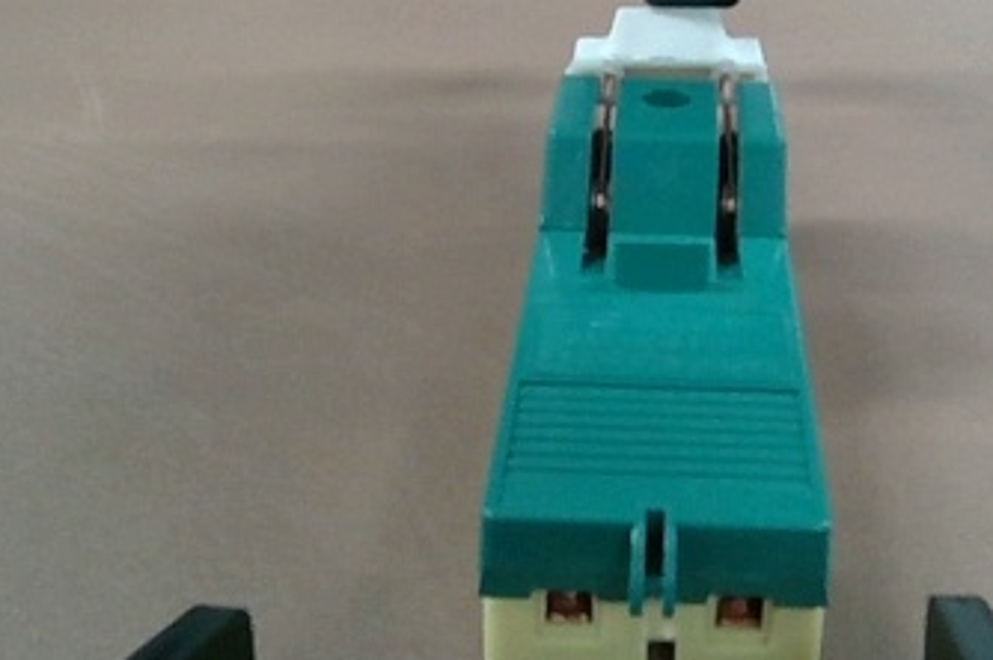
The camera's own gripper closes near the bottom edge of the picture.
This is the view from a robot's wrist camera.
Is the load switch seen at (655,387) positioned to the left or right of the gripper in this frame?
Right

